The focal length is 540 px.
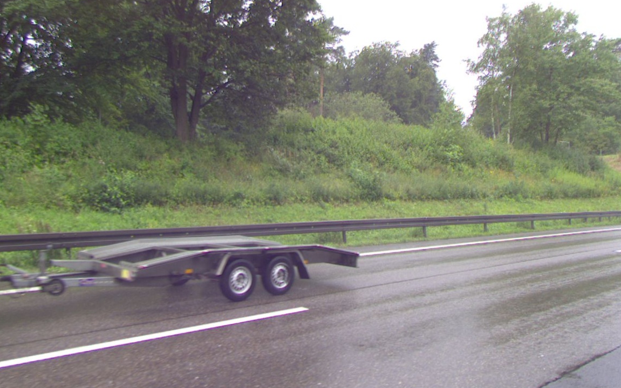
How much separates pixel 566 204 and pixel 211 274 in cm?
2775

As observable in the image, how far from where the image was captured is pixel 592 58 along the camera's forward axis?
140ft

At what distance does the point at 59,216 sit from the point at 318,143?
45.5 feet

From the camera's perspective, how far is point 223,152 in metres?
22.1

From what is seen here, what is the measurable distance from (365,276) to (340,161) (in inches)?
591

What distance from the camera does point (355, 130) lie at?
28016 mm

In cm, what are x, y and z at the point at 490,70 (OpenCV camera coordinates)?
(1334, -885, 4079)

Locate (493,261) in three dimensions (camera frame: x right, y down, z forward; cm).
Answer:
(401, 143, 1204)

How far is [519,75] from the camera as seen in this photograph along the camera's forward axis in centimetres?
4236

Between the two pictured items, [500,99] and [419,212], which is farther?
[500,99]

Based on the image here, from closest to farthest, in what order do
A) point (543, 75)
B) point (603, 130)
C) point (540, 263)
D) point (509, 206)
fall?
point (540, 263) < point (509, 206) < point (543, 75) < point (603, 130)

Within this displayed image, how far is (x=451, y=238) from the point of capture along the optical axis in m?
18.5

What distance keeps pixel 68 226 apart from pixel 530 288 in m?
8.56

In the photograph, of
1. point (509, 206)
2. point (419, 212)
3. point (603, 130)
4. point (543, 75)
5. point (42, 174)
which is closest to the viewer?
point (42, 174)

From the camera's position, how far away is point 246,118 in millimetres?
26123

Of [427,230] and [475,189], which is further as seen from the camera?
[475,189]

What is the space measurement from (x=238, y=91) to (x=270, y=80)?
314 cm

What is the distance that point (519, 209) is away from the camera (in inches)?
1031

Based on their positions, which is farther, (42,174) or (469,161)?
(469,161)

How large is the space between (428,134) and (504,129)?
10062 mm

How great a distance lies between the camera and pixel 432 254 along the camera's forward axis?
13277 millimetres

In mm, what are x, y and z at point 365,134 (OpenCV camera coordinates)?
(2809, -2984, 27873)

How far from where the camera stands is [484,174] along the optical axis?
3043cm
